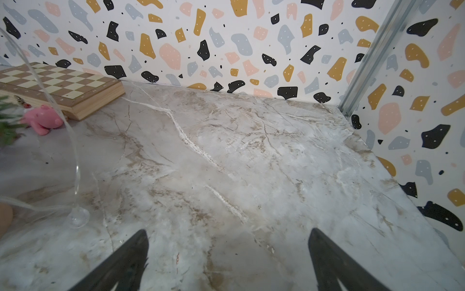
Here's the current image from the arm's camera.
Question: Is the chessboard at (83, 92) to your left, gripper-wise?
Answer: Yes.

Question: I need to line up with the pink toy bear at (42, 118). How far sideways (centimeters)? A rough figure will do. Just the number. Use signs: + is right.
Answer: -30

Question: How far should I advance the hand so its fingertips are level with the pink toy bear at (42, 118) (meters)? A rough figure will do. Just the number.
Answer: 0.19

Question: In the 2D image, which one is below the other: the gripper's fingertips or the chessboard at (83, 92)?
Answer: The gripper's fingertips.

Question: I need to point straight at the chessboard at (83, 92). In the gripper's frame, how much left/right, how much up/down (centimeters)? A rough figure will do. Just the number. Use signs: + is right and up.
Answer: (-28, 3)

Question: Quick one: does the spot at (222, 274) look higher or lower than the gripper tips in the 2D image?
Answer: Lower.

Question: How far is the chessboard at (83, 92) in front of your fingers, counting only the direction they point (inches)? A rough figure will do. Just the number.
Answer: 10

